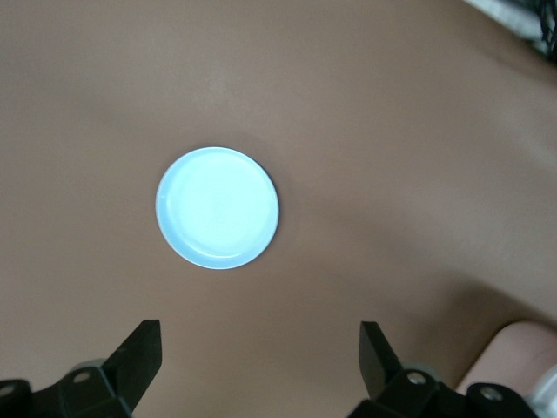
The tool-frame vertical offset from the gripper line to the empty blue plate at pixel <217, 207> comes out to 3.9 cm up.
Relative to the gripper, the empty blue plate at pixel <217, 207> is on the left.
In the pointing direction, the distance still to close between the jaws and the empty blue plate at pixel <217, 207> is 35.8 cm.
